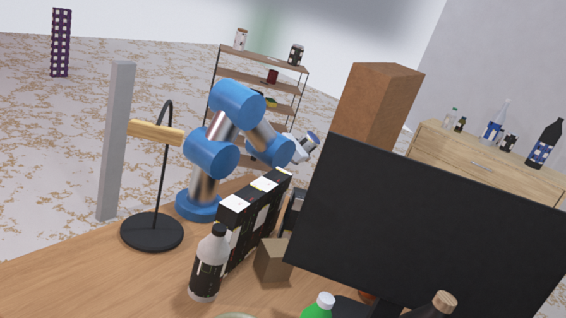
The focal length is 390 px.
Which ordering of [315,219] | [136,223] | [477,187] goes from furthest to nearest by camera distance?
[136,223]
[315,219]
[477,187]

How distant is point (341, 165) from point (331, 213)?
0.349 feet

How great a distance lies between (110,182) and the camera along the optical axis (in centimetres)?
187.1

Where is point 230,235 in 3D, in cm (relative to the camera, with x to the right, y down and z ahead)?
(-11.2, 16.5, 84.8)

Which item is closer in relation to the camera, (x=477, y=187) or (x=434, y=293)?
(x=477, y=187)

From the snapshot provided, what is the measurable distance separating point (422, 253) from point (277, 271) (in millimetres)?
339

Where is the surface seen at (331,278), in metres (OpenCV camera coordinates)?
(0.104, 0.259, 0.853)

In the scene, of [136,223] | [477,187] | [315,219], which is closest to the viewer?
[477,187]

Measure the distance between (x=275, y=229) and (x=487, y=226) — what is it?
1.920 feet

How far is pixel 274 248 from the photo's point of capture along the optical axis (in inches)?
37.14

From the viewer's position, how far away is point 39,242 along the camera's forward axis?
1721mm

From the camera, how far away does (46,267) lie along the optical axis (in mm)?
806

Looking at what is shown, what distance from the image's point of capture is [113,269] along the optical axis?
0.852m

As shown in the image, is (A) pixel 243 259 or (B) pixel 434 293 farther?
(A) pixel 243 259

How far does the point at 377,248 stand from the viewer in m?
0.803

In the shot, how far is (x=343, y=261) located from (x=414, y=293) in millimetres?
161

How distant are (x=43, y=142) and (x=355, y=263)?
2326 mm

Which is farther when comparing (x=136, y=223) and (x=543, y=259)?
(x=136, y=223)

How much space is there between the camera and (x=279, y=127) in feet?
9.622

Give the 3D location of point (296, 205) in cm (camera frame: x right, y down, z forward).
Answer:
(3.5, 12.0, 102.2)

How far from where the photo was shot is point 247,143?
46.94 inches

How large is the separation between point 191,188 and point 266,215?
23.0 cm

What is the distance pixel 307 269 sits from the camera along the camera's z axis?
856 mm
